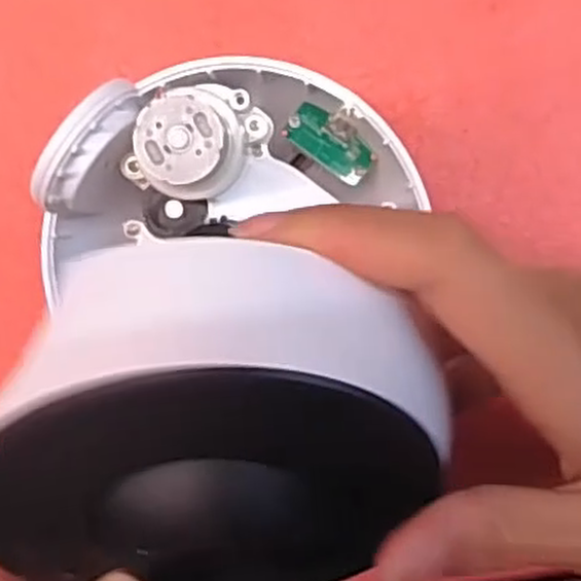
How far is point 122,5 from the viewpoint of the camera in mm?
315

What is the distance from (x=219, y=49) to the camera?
12.21 inches

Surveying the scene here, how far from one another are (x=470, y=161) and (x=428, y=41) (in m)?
0.049

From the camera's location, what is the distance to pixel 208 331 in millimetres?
152

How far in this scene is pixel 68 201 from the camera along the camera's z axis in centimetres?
23.5

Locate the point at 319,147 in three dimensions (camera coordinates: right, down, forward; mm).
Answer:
(9, -46, 257)

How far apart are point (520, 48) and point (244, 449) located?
0.207m

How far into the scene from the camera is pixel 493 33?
0.992 ft

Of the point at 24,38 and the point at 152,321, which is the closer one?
the point at 152,321

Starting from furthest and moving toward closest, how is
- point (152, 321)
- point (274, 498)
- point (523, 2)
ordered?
point (523, 2) > point (274, 498) > point (152, 321)

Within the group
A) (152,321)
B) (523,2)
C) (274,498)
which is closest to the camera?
(152,321)

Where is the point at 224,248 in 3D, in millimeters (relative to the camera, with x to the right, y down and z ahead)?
(-13, -8, 154)

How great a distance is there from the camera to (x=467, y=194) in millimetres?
306

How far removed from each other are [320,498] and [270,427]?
1.9 cm

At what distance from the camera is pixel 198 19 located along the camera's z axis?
31.1cm

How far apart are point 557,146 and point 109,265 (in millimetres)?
213

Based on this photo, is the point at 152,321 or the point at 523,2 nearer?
the point at 152,321

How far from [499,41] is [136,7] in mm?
142

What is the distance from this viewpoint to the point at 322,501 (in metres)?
0.174

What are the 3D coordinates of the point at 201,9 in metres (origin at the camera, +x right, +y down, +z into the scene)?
(-0.035, -0.110, 0.311)

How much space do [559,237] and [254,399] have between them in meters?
0.181

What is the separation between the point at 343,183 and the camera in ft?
0.847

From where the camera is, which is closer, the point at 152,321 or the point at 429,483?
the point at 152,321
